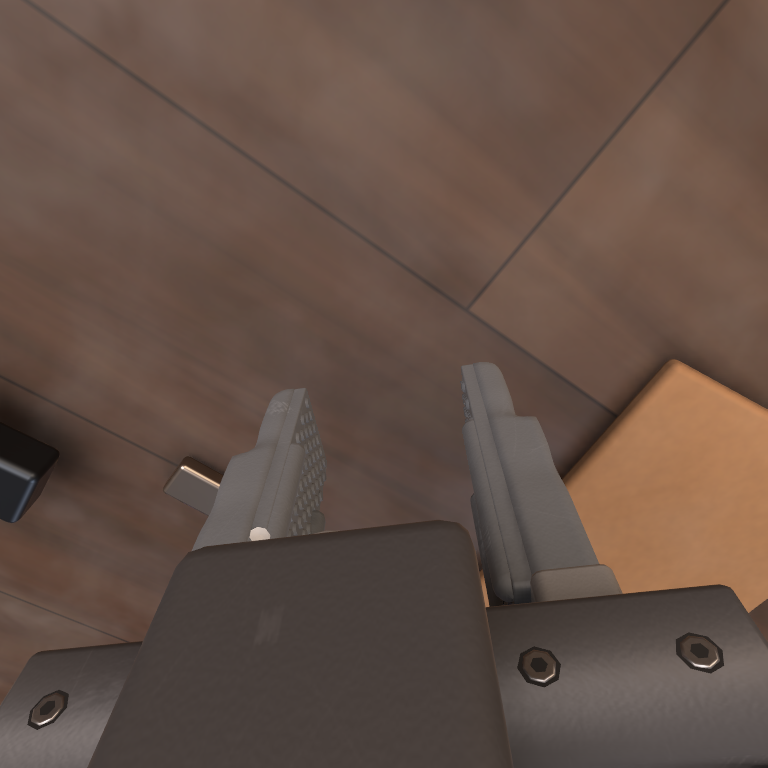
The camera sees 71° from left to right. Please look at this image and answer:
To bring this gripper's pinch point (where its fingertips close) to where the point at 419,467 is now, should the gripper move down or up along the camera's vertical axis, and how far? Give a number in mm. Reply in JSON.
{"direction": "down", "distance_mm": 24}

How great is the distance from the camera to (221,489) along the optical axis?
0.117m

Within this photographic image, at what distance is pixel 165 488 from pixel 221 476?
0.022 meters

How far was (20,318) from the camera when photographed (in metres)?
0.187

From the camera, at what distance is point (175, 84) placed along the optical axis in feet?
0.496

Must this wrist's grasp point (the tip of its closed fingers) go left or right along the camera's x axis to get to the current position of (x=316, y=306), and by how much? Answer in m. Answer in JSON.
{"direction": "left", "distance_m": 0.025}

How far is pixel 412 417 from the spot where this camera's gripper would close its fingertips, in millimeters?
48

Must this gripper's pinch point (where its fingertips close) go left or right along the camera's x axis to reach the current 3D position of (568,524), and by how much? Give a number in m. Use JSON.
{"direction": "right", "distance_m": 0.030}

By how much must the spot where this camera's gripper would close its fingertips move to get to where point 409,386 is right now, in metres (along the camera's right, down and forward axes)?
(0.008, -0.009, 0.041)

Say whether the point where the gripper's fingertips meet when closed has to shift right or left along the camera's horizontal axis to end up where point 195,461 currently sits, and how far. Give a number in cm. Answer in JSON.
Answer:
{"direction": "left", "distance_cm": 7.7}

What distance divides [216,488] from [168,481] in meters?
0.019

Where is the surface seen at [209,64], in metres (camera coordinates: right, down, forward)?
(-0.048, -0.088, 0.149)

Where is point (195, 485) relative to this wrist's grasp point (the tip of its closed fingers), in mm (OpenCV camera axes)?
(-76, 31, 55)

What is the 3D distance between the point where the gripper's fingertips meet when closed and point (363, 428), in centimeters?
5.2

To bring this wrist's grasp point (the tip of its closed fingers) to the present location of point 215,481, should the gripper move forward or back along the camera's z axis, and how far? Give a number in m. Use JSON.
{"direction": "forward", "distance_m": 0.056}

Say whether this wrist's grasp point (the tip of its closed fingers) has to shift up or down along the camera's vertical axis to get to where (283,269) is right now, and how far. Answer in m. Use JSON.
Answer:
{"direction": "up", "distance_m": 0.047}

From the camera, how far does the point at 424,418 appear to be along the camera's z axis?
0.206 m

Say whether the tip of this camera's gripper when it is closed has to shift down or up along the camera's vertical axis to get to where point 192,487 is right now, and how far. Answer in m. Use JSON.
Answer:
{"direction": "down", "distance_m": 0.031}

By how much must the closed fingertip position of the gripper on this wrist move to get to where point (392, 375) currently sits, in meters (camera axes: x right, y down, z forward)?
(0.001, -0.013, 0.038)

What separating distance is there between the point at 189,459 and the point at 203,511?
0.023 m
